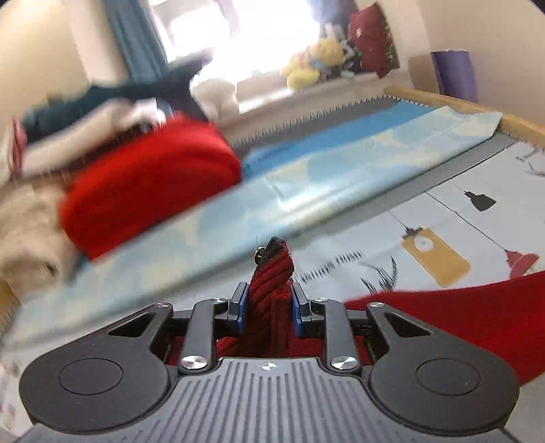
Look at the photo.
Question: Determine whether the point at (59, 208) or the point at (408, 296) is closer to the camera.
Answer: point at (408, 296)

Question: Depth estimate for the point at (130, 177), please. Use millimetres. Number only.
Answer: 563

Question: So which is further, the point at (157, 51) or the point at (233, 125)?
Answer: point at (157, 51)

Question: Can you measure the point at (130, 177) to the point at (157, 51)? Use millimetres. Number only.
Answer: 1311

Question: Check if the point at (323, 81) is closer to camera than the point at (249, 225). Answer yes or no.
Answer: No

